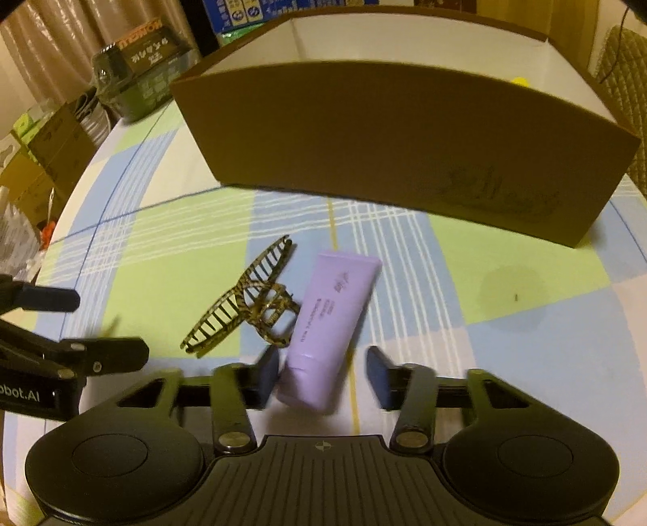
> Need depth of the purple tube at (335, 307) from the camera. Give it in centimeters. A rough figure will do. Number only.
19
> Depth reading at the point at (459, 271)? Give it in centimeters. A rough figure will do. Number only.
21
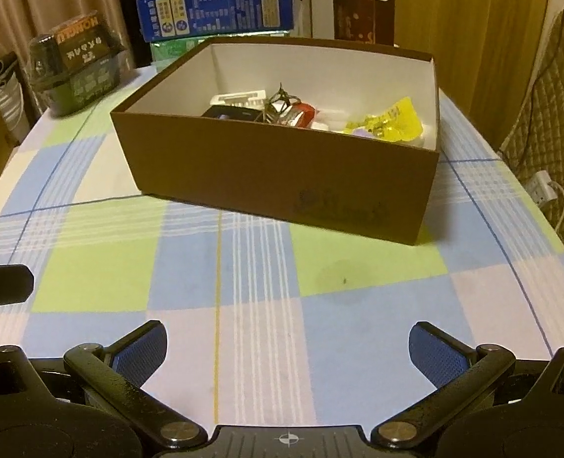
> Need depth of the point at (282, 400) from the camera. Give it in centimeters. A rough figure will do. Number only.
28
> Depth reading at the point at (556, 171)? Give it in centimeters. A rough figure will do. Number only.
77
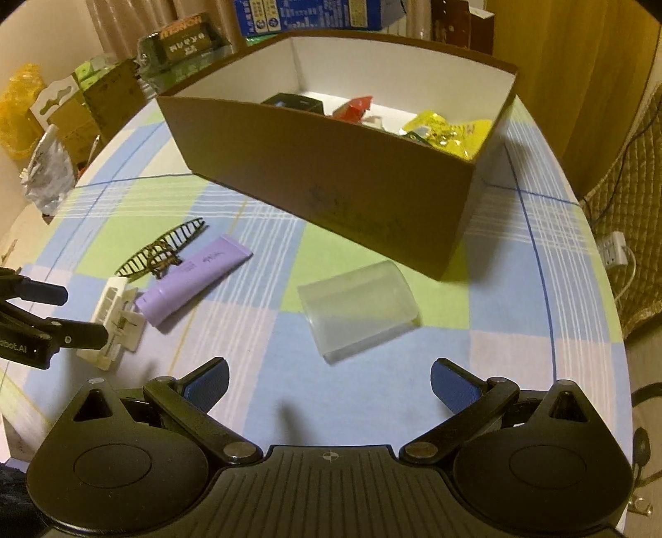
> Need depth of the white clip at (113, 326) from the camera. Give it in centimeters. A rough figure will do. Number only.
23
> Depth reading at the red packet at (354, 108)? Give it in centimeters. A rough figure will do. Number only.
35
